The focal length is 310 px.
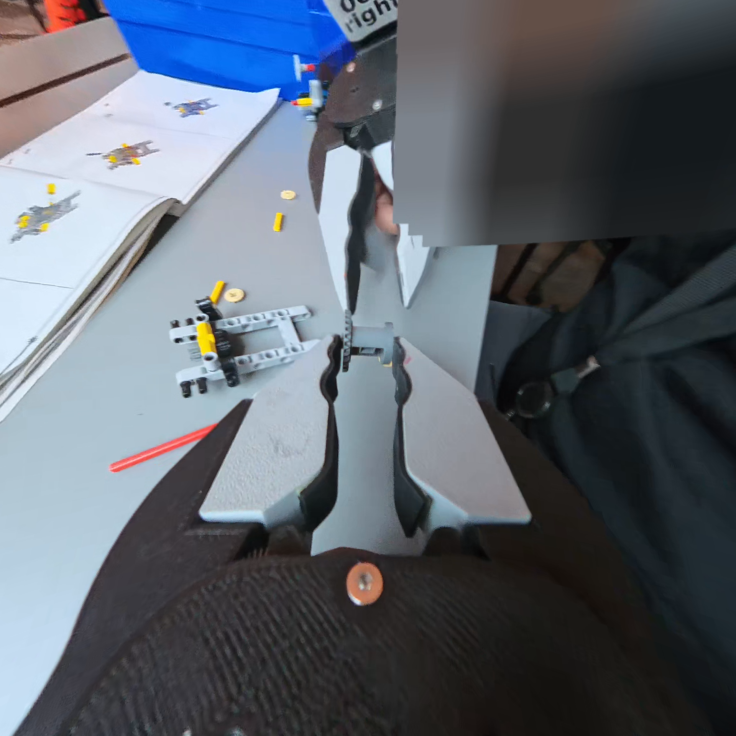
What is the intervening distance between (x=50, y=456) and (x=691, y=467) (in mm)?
326

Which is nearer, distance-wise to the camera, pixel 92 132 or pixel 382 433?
pixel 382 433

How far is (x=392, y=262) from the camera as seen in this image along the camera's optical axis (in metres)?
0.259

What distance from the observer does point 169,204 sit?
10.09 inches

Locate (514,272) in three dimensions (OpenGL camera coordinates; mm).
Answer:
(460, 301, -972)

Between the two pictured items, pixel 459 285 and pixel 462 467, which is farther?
pixel 459 285

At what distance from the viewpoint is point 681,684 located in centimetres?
17.8

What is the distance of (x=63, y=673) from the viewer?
44mm

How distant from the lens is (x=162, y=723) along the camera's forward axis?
3.7 centimetres

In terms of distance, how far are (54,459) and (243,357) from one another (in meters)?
0.106

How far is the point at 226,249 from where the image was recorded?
255 millimetres

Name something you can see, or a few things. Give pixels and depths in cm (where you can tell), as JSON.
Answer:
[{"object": "black toothed ring", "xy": [347, 342]}, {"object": "blue bin", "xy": [223, 43], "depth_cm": 38.2}, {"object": "open instruction booklet", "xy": [79, 223], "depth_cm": 24.2}, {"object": "red axle", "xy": [163, 450], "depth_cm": 16.3}]

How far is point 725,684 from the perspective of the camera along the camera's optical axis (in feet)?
0.496

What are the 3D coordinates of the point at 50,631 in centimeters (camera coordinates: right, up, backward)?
(-12.9, -10.7, -12.5)

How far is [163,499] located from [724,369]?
0.249 m

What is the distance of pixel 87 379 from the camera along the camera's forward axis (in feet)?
0.607

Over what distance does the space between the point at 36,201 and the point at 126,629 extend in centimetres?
35.8

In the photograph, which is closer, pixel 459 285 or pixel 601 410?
pixel 601 410
